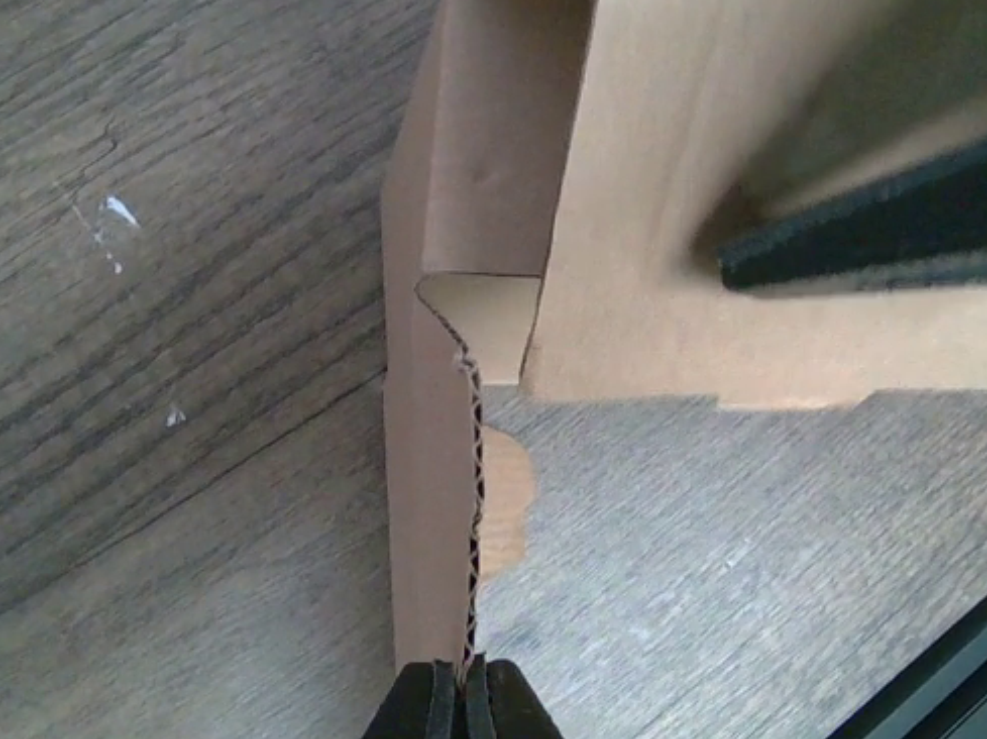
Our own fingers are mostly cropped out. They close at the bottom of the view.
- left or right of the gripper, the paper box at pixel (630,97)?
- Right
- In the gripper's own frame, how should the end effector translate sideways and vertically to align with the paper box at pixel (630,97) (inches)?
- Right by 0.8in / up by 2.6in
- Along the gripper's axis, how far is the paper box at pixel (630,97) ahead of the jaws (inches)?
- 1.1in
